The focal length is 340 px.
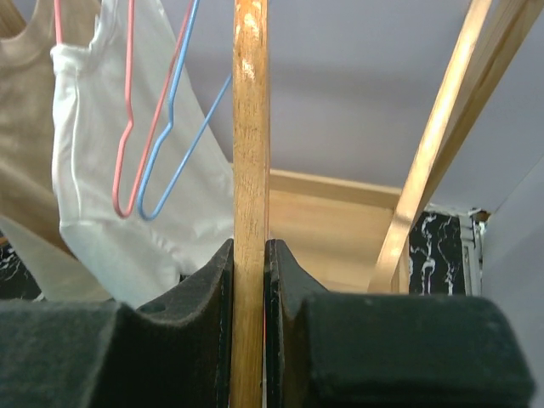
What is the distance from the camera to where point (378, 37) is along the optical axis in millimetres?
482

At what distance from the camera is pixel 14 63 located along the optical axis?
1.093ft

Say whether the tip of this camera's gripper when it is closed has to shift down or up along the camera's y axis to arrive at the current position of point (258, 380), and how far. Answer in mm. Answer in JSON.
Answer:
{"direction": "down", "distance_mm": 39}

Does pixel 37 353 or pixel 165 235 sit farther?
pixel 165 235

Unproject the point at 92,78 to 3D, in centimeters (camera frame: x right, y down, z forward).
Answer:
(-15.5, -11.1, 28.5)

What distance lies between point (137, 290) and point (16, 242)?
0.13m

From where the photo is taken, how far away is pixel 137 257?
0.31 m

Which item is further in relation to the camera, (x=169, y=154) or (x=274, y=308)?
(x=169, y=154)

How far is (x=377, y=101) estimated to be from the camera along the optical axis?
557mm

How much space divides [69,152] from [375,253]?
0.52m

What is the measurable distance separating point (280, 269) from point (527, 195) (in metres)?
0.61

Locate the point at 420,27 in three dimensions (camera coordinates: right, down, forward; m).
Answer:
(0.204, -0.248, 0.457)

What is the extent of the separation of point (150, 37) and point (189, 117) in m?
0.12

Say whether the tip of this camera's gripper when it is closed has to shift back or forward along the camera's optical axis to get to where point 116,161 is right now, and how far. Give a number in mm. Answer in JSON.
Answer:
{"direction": "forward", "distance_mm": 160}

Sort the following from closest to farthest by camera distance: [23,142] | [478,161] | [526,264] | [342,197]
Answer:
[23,142], [526,264], [478,161], [342,197]

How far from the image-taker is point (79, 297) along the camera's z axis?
0.41m

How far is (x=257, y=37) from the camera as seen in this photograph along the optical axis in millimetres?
101

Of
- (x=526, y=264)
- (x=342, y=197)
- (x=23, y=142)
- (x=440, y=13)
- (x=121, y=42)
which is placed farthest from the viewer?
(x=342, y=197)

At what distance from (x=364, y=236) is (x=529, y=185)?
28.3cm

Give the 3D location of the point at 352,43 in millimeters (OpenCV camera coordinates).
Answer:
(119, -245, 498)

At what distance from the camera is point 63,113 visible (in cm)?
25.3

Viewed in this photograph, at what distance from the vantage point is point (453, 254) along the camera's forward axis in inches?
24.14

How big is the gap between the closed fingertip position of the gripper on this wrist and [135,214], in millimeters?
217

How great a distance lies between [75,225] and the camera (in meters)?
0.25

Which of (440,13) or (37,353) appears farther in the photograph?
(440,13)

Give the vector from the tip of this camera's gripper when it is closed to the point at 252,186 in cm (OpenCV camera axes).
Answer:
(0.2, -2.3, -4.2)

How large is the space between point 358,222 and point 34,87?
544 millimetres
